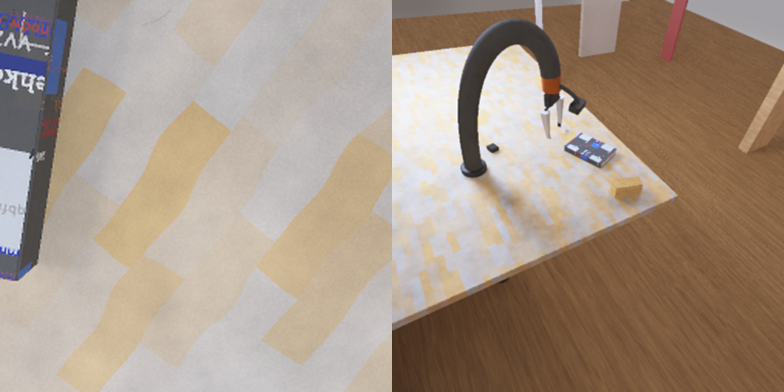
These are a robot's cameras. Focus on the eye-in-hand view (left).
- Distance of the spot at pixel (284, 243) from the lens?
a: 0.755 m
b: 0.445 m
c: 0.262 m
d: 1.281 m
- c
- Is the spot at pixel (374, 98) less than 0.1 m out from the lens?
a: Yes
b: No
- b
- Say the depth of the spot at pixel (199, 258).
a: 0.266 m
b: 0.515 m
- a
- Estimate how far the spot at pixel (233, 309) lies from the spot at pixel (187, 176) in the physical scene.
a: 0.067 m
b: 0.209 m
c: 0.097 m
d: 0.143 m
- a
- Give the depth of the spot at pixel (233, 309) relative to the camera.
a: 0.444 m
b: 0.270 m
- b
